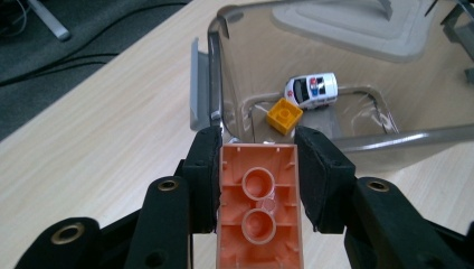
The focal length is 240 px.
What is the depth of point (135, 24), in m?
1.420
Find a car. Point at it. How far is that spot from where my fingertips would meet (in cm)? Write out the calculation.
Where the fingertips would meet: at (257, 150), depth ≈ 11.4 cm
Car: at (310, 89), depth ≈ 29.1 cm
Forward = object depth - fingertip depth = 29.1 - 11.4 = 17.7 cm
Right of the fingertips ≈ 7.8 cm
Down from the fingertips ≈ -6.2 cm
Distance = sqrt(forward^2 + right^2 + down^2) = sqrt(17.7^2 + 7.8^2 + (-6.2)^2) = 20.3 cm
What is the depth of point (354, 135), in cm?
30.6
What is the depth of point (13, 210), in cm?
29.5
